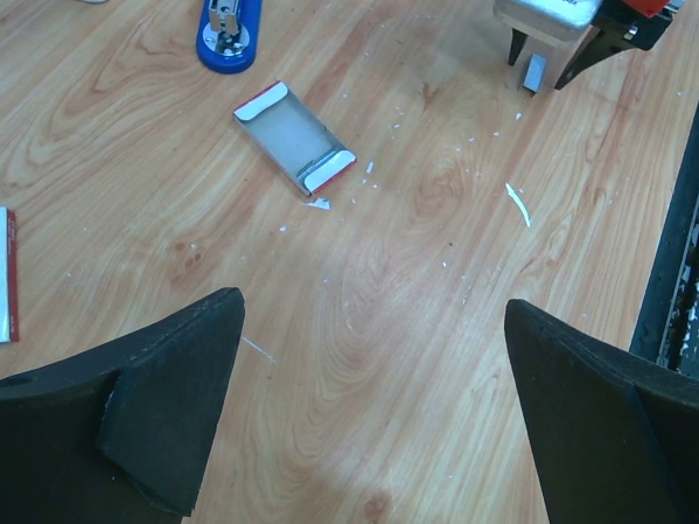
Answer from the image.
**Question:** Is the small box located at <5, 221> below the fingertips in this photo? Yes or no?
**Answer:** No

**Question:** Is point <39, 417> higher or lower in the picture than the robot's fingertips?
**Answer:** Lower

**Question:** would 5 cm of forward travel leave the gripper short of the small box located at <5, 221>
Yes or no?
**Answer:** Yes

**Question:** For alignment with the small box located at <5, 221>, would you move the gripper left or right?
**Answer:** Left

